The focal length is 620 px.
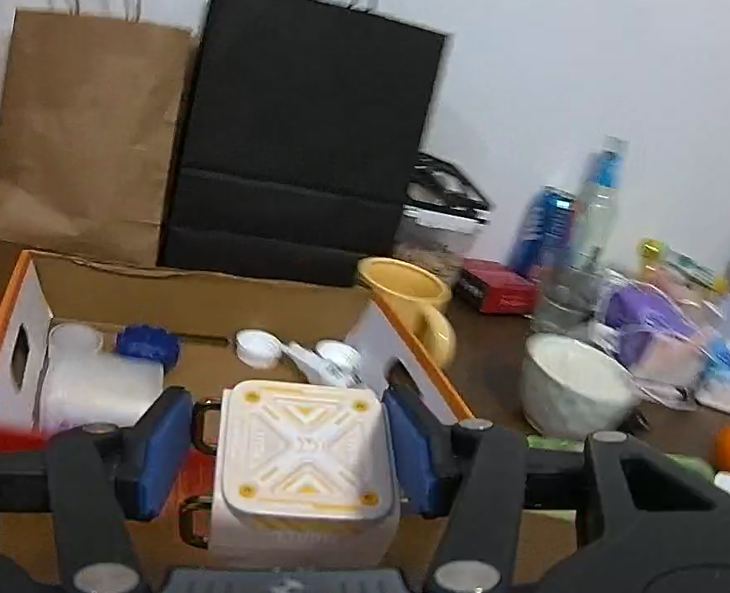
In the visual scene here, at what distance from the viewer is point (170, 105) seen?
1.993ft

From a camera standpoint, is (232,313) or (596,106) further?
(596,106)

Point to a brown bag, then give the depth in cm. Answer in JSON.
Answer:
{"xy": [87, 135], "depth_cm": 59.7}

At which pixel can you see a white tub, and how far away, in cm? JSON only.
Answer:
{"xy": [99, 379], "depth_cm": 39.7}

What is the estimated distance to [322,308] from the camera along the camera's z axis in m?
0.585

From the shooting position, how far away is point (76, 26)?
0.560 m

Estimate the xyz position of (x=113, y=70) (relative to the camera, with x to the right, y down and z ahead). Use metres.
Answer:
(-0.263, -0.238, 0.582)

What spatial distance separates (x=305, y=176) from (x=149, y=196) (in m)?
0.170

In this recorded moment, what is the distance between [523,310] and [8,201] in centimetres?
66.9

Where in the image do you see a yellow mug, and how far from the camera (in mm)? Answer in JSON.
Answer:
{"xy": [413, 301], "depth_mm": 595}

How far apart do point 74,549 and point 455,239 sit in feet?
2.304

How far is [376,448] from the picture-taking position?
5.45 inches

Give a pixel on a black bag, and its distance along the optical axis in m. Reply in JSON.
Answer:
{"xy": [310, 144], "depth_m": 0.631}

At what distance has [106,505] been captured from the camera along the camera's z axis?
2.98 inches

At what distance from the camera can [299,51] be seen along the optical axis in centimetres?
58.6

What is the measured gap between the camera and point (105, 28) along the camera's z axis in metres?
0.566

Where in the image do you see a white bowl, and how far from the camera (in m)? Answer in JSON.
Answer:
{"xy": [578, 387], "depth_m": 0.580}

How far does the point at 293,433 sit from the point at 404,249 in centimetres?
61.0

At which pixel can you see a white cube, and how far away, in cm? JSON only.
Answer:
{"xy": [303, 457], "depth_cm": 13.4}

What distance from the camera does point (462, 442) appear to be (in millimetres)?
113

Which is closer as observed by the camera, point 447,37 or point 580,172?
point 447,37

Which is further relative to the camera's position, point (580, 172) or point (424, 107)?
point (580, 172)

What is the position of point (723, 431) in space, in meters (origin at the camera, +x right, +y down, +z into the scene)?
(0.403, 0.155, 0.594)
